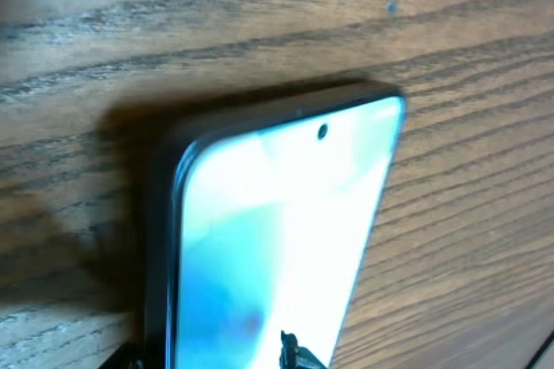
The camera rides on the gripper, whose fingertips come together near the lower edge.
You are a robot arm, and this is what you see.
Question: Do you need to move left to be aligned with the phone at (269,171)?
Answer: No.

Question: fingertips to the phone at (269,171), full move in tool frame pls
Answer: 1.2 cm to the right, 3.9 cm up and 1.6 cm forward.

